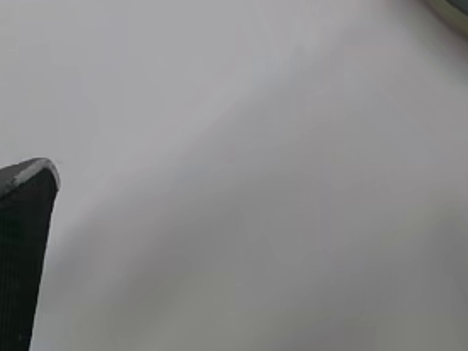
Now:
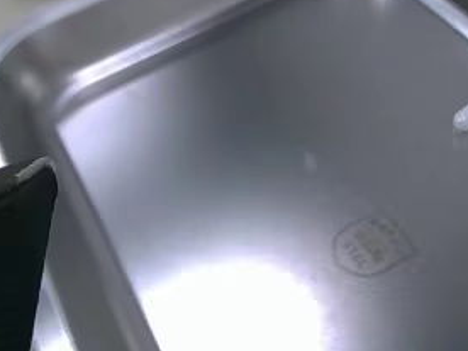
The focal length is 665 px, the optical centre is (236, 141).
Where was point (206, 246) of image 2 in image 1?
out of view
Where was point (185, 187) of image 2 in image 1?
out of view
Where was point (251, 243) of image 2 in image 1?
out of view
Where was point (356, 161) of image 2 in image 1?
out of view
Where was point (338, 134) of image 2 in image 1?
out of view
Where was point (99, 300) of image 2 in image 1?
out of view
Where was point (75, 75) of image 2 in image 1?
out of view
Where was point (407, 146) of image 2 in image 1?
out of view
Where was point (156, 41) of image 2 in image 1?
out of view
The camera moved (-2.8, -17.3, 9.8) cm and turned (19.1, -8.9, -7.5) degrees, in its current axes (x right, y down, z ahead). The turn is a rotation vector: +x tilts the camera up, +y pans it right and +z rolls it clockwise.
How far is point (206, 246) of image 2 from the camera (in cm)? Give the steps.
Match in image 1: out of view, so can't triangulate
Depth ≈ 21.9 cm
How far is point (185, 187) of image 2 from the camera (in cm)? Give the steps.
Match in image 1: out of view, so can't triangulate
Depth ≈ 23.7 cm
